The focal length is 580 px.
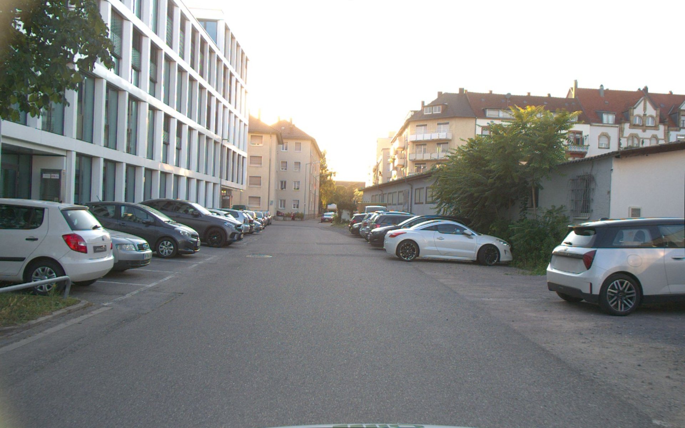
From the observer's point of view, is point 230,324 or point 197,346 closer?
point 197,346

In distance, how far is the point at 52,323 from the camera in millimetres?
7217

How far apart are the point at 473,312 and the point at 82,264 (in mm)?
6335

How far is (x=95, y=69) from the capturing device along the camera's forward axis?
28.7ft

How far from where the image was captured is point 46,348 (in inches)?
244

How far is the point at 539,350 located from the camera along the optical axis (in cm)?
646

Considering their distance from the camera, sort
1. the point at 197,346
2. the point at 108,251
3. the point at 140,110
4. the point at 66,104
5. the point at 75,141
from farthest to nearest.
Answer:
the point at 140,110
the point at 75,141
the point at 108,251
the point at 66,104
the point at 197,346

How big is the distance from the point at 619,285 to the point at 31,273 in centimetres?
935

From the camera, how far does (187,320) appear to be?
7.99 m

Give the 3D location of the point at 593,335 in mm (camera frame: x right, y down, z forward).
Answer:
(3143, 1517, 7368)

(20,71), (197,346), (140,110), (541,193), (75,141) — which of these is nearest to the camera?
(197,346)

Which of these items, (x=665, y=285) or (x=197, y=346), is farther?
(x=665, y=285)

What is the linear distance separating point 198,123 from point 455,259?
3051 cm

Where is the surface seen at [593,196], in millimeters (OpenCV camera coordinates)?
(7210, -401, 16920)

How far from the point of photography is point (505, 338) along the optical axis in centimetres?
700

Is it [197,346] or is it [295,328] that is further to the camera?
[295,328]

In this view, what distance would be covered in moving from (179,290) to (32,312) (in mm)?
3564

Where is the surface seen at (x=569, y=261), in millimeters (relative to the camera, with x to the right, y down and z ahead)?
(3737, 827, 9725)

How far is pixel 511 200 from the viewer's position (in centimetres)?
2205

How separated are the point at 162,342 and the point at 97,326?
1.40 metres

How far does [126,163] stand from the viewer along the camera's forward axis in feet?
94.8

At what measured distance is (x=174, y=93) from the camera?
3687cm

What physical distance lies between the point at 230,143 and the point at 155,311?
47431 millimetres
